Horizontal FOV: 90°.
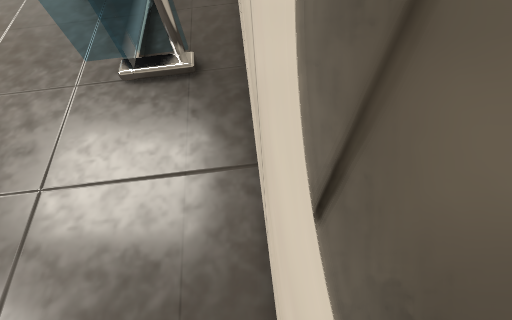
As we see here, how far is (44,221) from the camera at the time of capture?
19.34 inches

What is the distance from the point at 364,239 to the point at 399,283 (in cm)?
3.3

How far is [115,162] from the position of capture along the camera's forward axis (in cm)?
54.8

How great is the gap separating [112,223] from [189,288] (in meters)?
0.196

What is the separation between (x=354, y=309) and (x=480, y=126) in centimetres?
15.4

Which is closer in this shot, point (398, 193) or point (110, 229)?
point (398, 193)

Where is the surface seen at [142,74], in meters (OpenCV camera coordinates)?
(-0.292, -0.220, 0.654)

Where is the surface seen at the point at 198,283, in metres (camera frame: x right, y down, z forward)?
(-0.095, 0.205, 0.422)

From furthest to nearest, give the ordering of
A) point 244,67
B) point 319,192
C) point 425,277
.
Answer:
point 244,67 > point 319,192 > point 425,277

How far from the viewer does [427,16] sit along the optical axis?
0.240 feet

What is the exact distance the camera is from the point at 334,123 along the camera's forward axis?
16.6 centimetres

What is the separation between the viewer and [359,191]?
13.8 centimetres

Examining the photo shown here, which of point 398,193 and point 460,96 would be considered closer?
point 460,96

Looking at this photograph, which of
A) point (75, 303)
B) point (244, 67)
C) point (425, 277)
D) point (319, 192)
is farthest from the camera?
point (244, 67)

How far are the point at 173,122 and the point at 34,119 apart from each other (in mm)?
351

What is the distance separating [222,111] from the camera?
602 mm

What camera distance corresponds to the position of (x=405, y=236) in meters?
0.098

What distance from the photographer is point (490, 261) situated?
6.2 centimetres

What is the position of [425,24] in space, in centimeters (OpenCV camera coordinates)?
(4.9, -4.0, 7.4)

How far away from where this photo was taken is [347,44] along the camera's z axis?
131mm

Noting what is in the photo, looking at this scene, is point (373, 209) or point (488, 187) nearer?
point (488, 187)

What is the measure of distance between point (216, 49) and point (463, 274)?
29.43 inches

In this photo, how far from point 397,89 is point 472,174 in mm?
40
